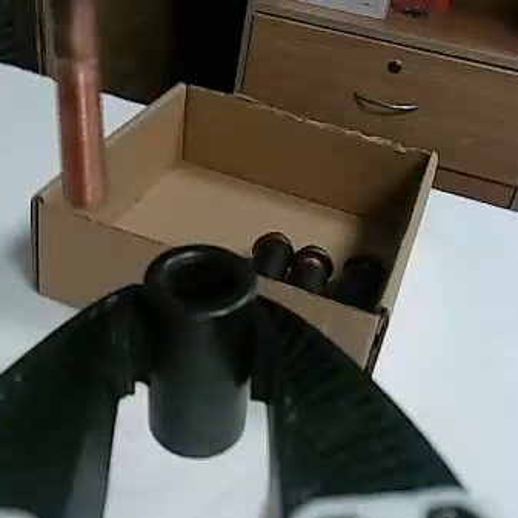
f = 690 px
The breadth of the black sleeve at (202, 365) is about 2 cm.
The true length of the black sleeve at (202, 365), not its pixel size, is 4 cm.
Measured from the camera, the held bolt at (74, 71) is 15 cm away.
